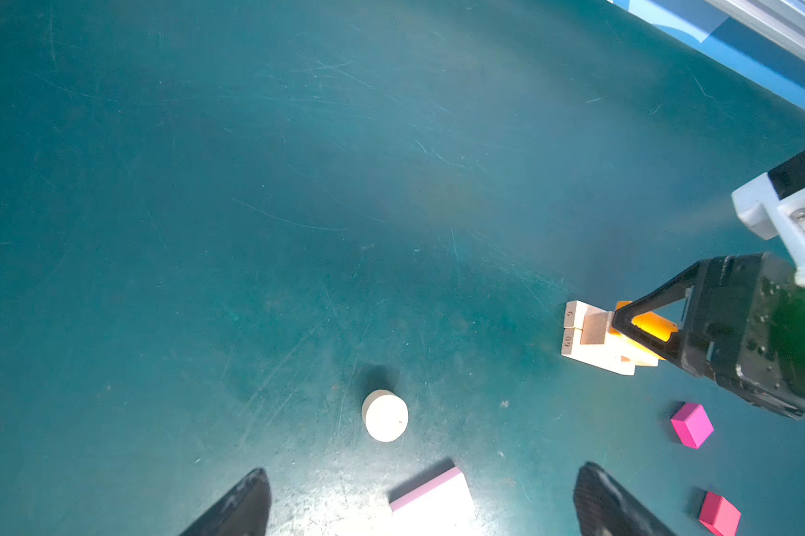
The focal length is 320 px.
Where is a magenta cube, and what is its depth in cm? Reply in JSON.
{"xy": [690, 421], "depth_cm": 31.9}
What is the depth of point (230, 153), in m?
0.240
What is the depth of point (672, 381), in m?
0.337
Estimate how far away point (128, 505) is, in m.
0.198
